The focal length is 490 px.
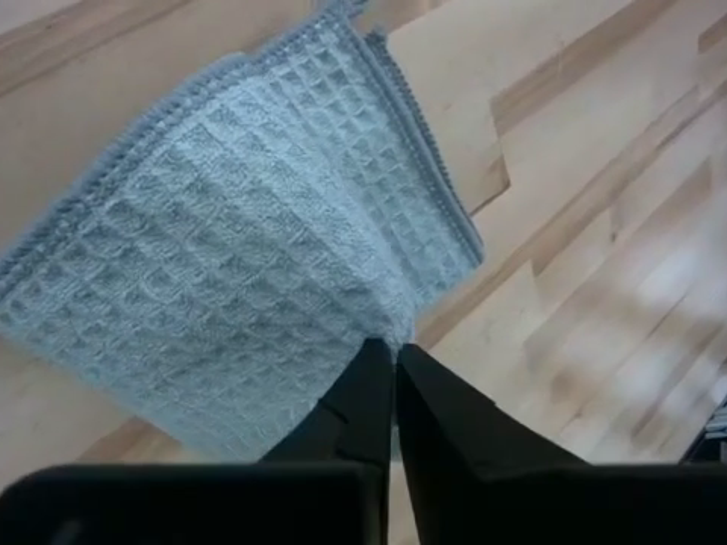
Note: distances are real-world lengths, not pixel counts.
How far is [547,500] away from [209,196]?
0.294ft

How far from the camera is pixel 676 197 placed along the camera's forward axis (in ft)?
1.116

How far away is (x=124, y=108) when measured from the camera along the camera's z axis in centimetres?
13.7

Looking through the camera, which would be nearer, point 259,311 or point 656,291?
point 259,311

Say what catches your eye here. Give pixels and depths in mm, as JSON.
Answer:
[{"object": "waffle-textured cloth", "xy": [237, 244], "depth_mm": 112}]

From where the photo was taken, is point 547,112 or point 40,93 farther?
point 547,112

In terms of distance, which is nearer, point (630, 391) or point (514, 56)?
point (514, 56)

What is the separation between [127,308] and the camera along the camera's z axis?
11.2 cm

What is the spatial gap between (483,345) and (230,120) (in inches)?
7.41

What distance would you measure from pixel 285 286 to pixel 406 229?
7.1 cm

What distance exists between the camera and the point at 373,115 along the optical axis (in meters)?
0.164

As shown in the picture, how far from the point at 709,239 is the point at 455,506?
0.415 meters

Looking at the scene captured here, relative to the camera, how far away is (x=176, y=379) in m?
0.123

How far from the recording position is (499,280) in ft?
0.822

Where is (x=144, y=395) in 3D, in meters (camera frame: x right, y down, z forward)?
(-0.057, 0.032, 0.125)

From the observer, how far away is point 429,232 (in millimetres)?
179

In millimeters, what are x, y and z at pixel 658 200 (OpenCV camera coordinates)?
(193, -47, 326)

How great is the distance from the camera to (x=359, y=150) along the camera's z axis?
164mm
